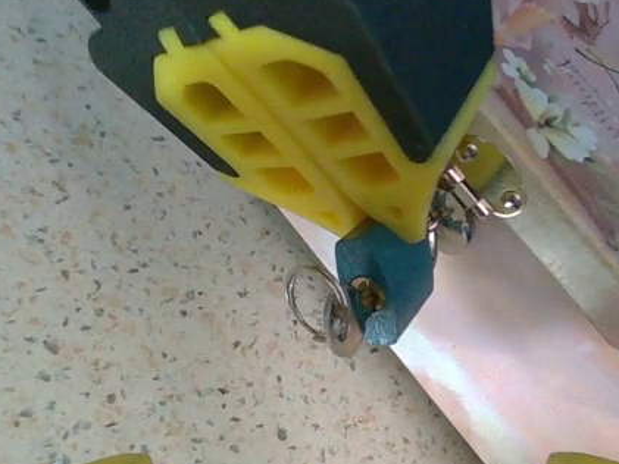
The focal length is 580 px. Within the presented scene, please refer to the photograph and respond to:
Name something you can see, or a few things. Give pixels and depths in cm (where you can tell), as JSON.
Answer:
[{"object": "thin wire ring", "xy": [309, 303]}, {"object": "small blue padlock", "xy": [385, 287], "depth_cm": 11.2}, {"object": "grey key", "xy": [343, 329]}]

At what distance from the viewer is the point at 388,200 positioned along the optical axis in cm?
10.5

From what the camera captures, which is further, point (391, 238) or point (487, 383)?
point (487, 383)

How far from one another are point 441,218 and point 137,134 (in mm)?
106

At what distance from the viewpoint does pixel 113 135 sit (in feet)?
0.619

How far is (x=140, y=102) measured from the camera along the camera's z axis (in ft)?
0.349

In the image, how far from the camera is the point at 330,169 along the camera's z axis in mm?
102

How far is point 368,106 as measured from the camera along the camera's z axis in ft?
0.273

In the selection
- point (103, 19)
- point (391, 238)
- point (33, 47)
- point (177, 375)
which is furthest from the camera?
point (33, 47)

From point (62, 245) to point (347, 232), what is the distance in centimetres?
9.0

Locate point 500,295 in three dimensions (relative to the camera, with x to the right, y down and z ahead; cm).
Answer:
(5.3, 1.8, 15.7)

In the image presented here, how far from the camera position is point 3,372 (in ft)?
0.474

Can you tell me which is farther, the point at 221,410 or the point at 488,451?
the point at 488,451

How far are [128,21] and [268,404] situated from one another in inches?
4.79

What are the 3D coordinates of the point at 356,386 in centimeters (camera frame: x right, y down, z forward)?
(1.6, 5.3, 19.5)

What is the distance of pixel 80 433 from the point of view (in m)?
0.147

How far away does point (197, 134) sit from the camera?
0.359ft

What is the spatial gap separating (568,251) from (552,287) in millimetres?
11
